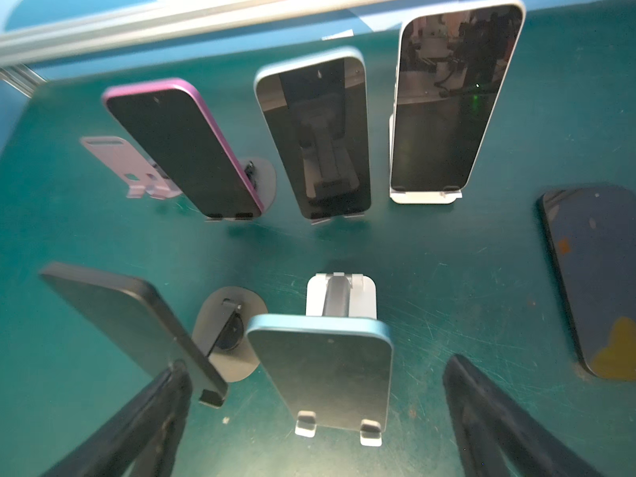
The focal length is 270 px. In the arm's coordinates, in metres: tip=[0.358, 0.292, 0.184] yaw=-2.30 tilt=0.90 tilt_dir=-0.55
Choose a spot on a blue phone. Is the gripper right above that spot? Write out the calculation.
Blue phone: at (325, 372)
Going straight down, the gripper lands at: (328, 363)
Gap right in the image: about -0.004 m
Gap up in the image: about -0.005 m
Image right, in the arm's axes = (cos(yaw), sin(yaw)) = (cos(-2.30), sin(-2.30)) = (-0.666, -0.746)
Image up, in the arm's axes = (-sin(yaw), cos(yaw)) = (0.746, -0.666)
Move = gap right * image right + gap up * image up = -0.004 * (-0.666, -0.746) + (-0.005) * (0.746, -0.666) = (-0.001, 0.006) m
Target = tip + move = (0.358, 0.292) + (-0.001, 0.006) = (0.357, 0.298) m
Length of the move = sqrt((-0.001)^2 + 0.006^2) = 0.006 m
Lined up (within 0.02 m)? 0.006 < 0.02, so yes
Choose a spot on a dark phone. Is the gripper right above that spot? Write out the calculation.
Dark phone: at (609, 284)
Going straight down, the gripper lands at: (328, 363)
Gap right in the image: about 0.215 m
Gap up in the image: about 0.049 m
Image right, in the arm's axes = (cos(yaw), sin(yaw)) = (cos(-2.30), sin(-2.30)) = (-0.666, -0.746)
Image up, in the arm's axes = (-sin(yaw), cos(yaw)) = (0.746, -0.666)
Move = gap right * image right + gap up * image up = 0.215 * (-0.666, -0.746) + 0.049 * (0.746, -0.666) = (-0.107, -0.193) m
Target = tip + move = (0.358, 0.292) + (-0.107, -0.193) = (0.251, 0.099) m
Length of the move = sqrt((-0.107)^2 + (-0.193)^2) = 0.221 m
Lined up (within 0.02 m)? 0.221 >= 0.02, so no
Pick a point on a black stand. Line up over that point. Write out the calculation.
Black stand: at (229, 330)
Going straight down, the gripper lands at: (328, 363)
Gap right in the image: about -0.118 m
Gap up in the image: about 0.021 m
Image right, in the arm's axes = (cos(yaw), sin(yaw)) = (cos(-2.30), sin(-2.30)) = (-0.666, -0.746)
Image up, in the arm's axes = (-sin(yaw), cos(yaw)) = (0.746, -0.666)
Move = gap right * image right + gap up * image up = -0.118 * (-0.666, -0.746) + 0.021 * (0.746, -0.666) = (0.094, 0.074) m
Target = tip + move = (0.358, 0.292) + (0.094, 0.074) = (0.452, 0.366) m
Length of the move = sqrt(0.094^2 + 0.074^2) = 0.120 m
Lined up before moving (within 0.02 m)? 0.120 >= 0.02, so no
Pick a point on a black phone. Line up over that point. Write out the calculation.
Black phone: at (126, 318)
Going straight down, the gripper lands at: (328, 363)
Gap right in the image: about -0.111 m
Gap up in the image: about 0.021 m
Image right, in the arm's axes = (cos(yaw), sin(yaw)) = (cos(-2.30), sin(-2.30)) = (-0.666, -0.746)
Image up, in the arm's axes = (-sin(yaw), cos(yaw)) = (0.746, -0.666)
Move = gap right * image right + gap up * image up = -0.111 * (-0.666, -0.746) + 0.021 * (0.746, -0.666) = (0.090, 0.069) m
Target = tip + move = (0.358, 0.292) + (0.090, 0.069) = (0.448, 0.361) m
Length of the move = sqrt(0.090^2 + 0.069^2) = 0.113 m
Lined up before moving (within 0.02 m)? 0.113 >= 0.02, so no
